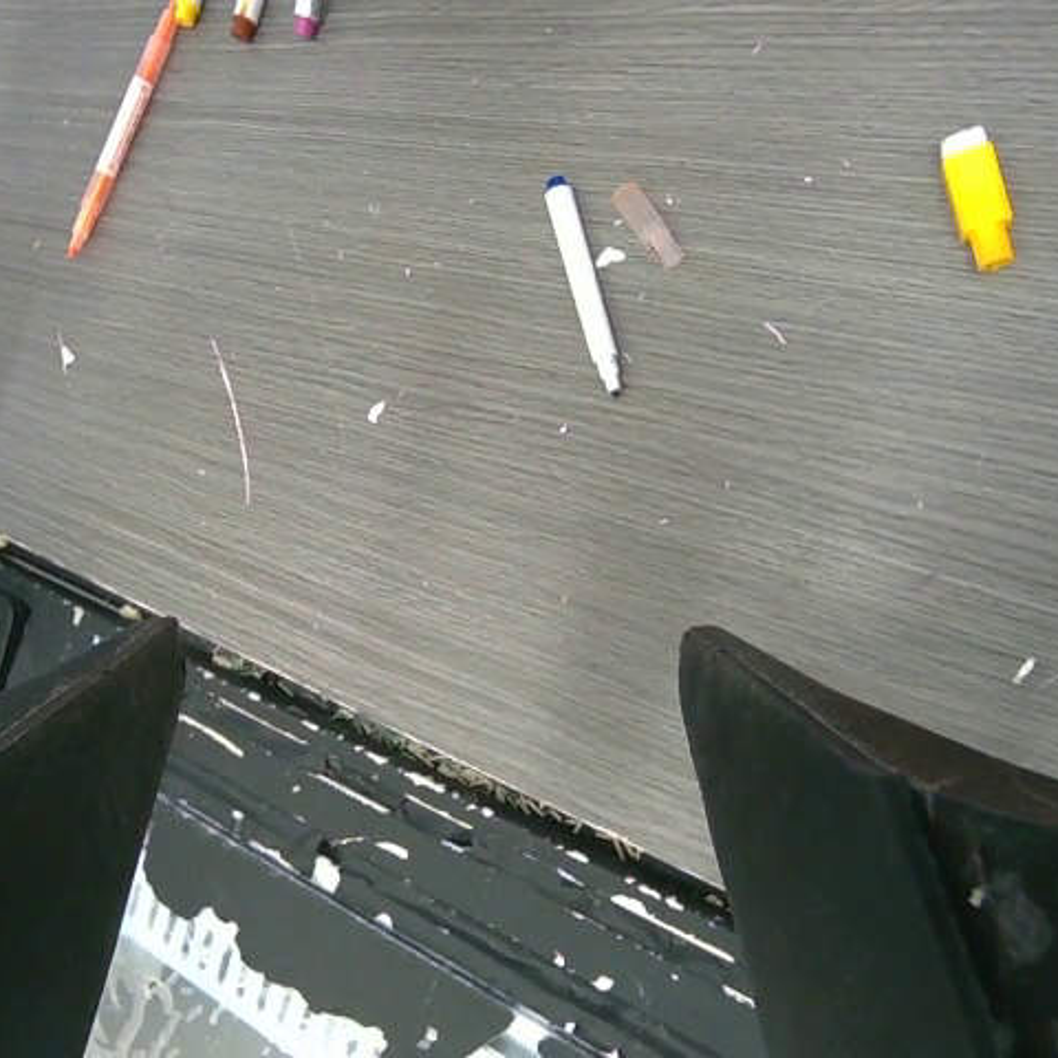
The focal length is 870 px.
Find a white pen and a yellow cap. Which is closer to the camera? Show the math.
White pen: pixel (563, 203), depth ≈ 30.9 cm
Yellow cap: pixel (973, 177), depth ≈ 24.7 cm
Depths: 24.7 < 30.9
Closer: yellow cap
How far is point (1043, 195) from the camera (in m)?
0.248
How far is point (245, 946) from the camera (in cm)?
35.4
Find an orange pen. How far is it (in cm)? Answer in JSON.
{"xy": [155, 56], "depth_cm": 41.4}
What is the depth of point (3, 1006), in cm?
9.1
